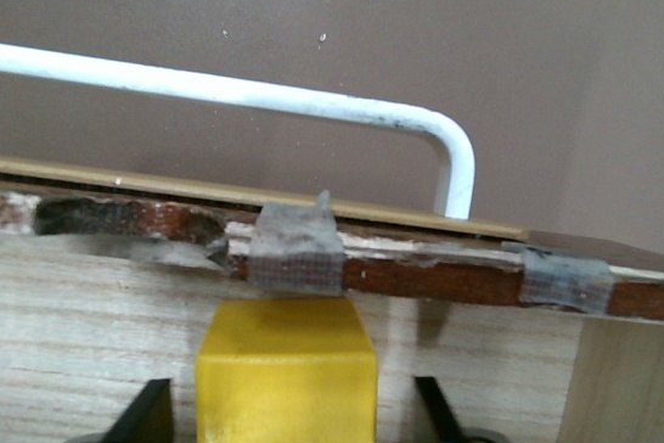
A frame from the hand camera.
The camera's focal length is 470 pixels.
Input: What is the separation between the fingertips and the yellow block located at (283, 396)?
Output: 4.5 centimetres.
